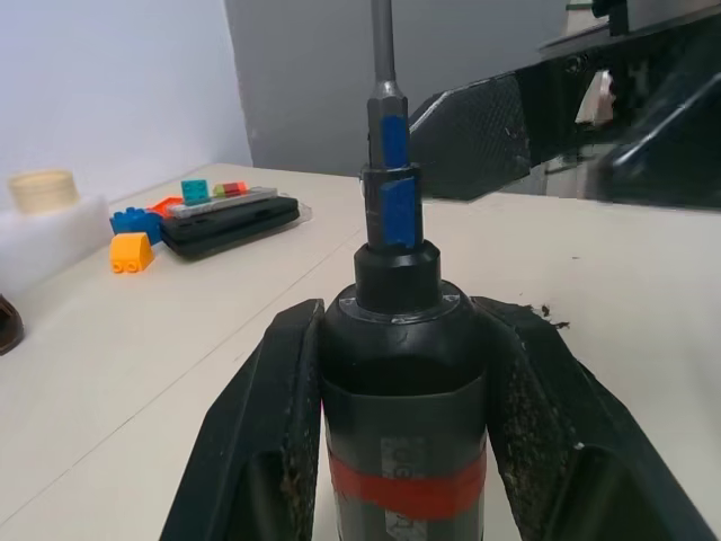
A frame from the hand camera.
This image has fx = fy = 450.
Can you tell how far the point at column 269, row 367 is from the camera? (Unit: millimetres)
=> Looks like 71 mm.
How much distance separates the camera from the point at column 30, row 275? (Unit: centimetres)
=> Maybe 45.0 cm.
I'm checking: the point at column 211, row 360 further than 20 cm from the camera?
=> yes
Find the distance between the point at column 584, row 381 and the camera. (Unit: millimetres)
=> 65 mm, roughly.
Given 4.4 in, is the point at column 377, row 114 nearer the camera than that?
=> yes
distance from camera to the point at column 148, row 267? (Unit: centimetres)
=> Close to 47.4 cm.
